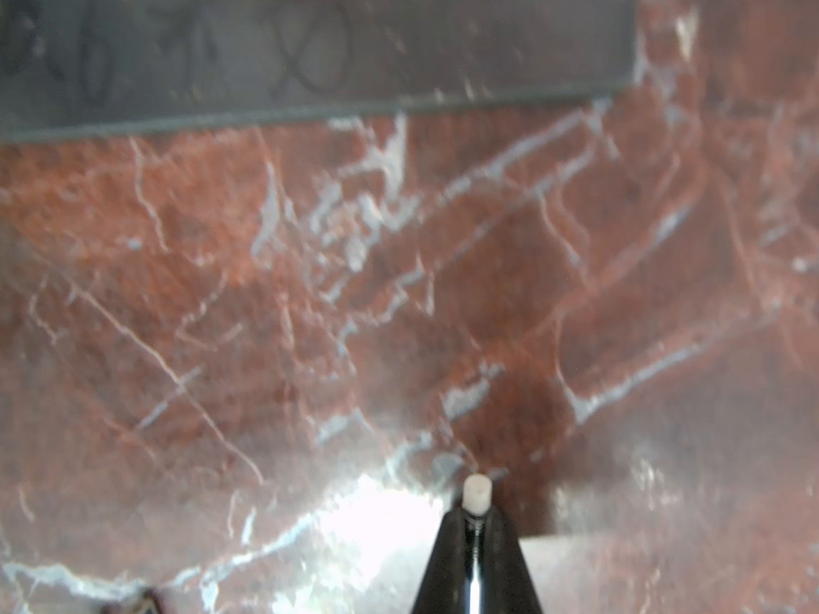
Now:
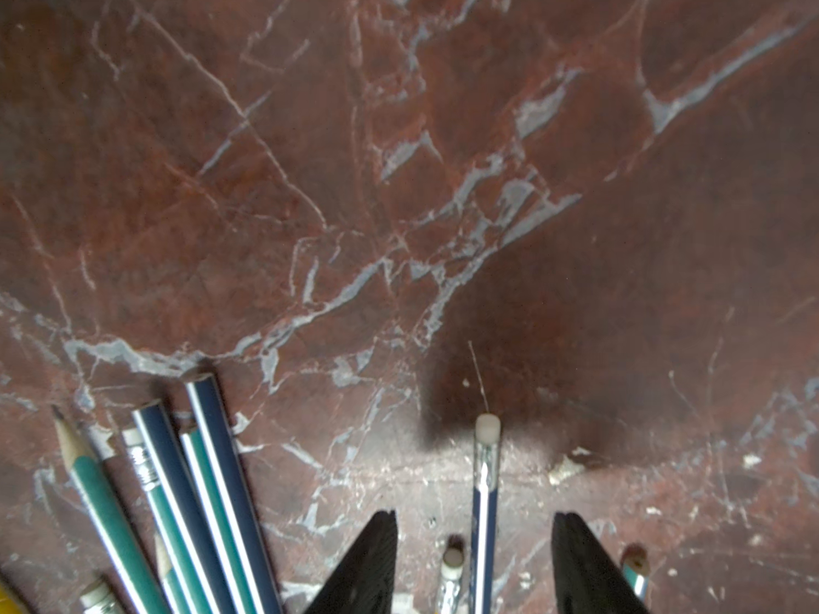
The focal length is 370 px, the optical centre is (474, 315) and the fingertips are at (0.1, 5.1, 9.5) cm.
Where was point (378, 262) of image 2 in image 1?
[314, 514]
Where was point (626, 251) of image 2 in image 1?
[554, 520]
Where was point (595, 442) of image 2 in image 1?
out of view
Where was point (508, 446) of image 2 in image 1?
out of view
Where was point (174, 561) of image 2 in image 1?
out of view
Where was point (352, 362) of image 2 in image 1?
[292, 597]
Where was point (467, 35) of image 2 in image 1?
[394, 330]
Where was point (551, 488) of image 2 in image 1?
out of view
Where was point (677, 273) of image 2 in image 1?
[603, 540]
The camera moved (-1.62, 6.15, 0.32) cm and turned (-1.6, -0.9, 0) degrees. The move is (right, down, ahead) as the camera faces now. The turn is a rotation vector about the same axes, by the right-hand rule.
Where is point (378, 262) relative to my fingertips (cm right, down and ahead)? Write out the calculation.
Match in image 1: (314, 514)
Lens distortion: small
Without the rotation = (314, 514) rotated by (1.6, 0.9, 0) degrees = (323, 500)
Parallax in y = 500 - 262 = 238 px
Pixels from centre = 500 - 315 = 185 px
Depth = (focal length * move down - pixels from centre * move ahead) / parallax = (370 * 6.15 - 185 * 0.32) / 238 = (2275.5 - 59.2) / 238 = 2216.3 / 238 = 9.3 cm
Right of the camera = (x - centre x) * depth / focal length = (378 - 474) * 9.3 / 370 = -2.4 cm
Down from the camera = (y - centre y) * depth / focal length = (262 - 315) * 9.3 / 370 = -1.3 cm
Offset = (right, down, depth) - fingertips = (-2.4, -1.3, 9.3) - (0.1, 5.1, 9.5) = (-2.5, -6.4, -0.2) cm
Between the fingers? no
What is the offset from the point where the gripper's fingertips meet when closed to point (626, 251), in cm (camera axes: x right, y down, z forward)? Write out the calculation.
Match in image 1: (554, 520)
Lens distortion: small
Without the rotation = (554, 520) rotated by (1.6, 0.9, 0) degrees = (559, 507)
Parallax in y = 507 - 251 = 256 px
Pixels from centre = 507 - 315 = 192 px
Depth = (focal length * move down - pixels from centre * move ahead) / parallax = (370 * 6.15 - 192 * 0.32) / 256 = (2275.5 - 61.44) / 256 = 2214.06 / 256 = 8.6 cm
Right of the camera = (x - centre x) * depth / focal length = (626 - 474) * 8.6 / 370 = 3.5 cm
Down from the camera = (y - centre y) * depth / focal length = (251 - 315) * 8.6 / 370 = -1.5 cm
Offset = (right, down, depth) - fingertips = (3.5, -1.5, 8.6) - (0.1, 5.1, 9.5) = (3.4, -6.6, -0.9) cm
Between the fingers? no
